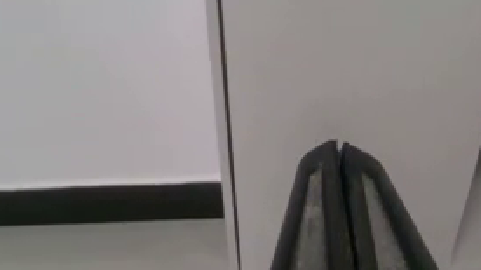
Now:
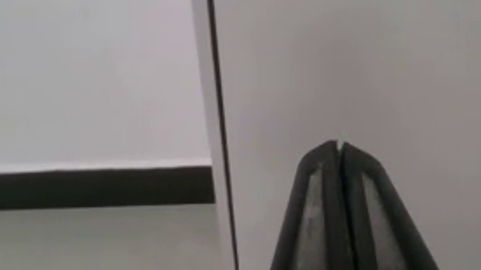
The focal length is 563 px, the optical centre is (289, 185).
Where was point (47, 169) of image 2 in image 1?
[69, 186]
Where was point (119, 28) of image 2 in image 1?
[138, 58]
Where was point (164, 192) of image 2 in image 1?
[172, 206]
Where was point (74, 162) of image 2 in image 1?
[93, 179]
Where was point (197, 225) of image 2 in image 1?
[201, 235]
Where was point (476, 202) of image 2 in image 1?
[437, 182]
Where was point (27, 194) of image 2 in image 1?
[50, 208]
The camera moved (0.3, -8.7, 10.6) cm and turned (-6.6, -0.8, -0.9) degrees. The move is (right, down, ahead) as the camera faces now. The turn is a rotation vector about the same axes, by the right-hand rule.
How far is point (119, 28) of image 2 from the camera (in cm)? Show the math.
Match in image 1: (138, 58)
Lens distortion: small
Corrected for the turn = (138, 58) rotated by (6.6, 0.8, 0.9) degrees = (144, -14)
Disparity in y = -14 − 28 = -42 px
Pixels from centre = -14 − 185 = -199 px
Depth = (focal length × move down − pixels from centre × move ahead) / disparity = (563 × (-8.7) − (-199) × 10.6) / (-42) = (-4898.1 − (-2109.4)) / (-42) = -2788.7 / (-42) = 66.4 cm
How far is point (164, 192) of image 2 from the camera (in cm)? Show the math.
Match in image 1: (172, 206)
Lens distortion: small
Corrected for the turn = (172, 206) rotated by (6.6, 0.8, 0.9) degrees = (180, 139)
Disparity in y = 139 − 192 = -53 px
Pixels from centre = 139 − 185 = -46 px
Depth = (focal length × move down − pixels from centre × move ahead) / disparity = (563 × (-8.7) − (-46) × 10.6) / (-53) = (-4898.1 − (-487.6)) / (-53) = -4410.5 / (-53) = 83.2 cm
